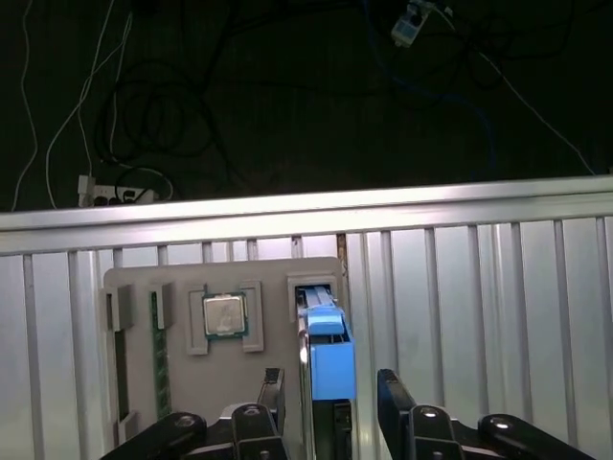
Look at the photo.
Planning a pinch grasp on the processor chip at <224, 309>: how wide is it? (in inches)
roughly 1.3 in
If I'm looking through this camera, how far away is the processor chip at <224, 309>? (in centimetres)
Approximately 31.6 cm.
